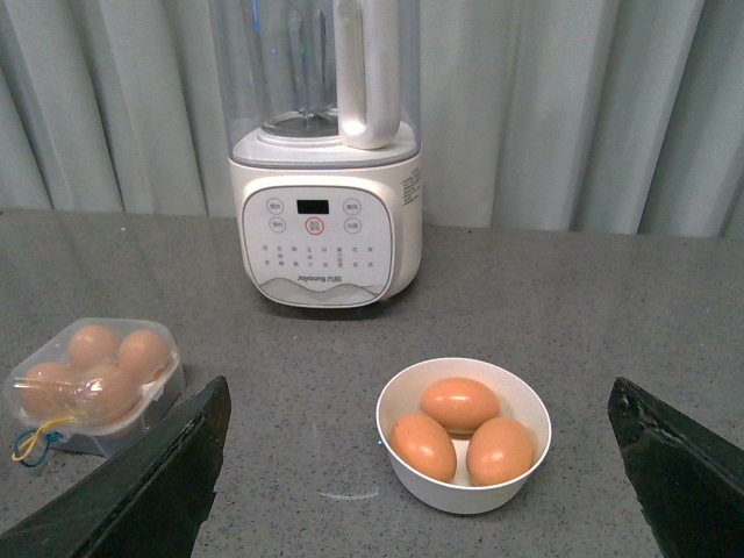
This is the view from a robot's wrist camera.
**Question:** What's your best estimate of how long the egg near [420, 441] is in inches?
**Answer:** 2.0

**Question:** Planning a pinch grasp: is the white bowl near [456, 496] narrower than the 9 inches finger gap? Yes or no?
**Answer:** Yes.

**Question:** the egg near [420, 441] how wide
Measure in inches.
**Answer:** 1.4

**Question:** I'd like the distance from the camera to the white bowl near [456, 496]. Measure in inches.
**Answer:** 11.2

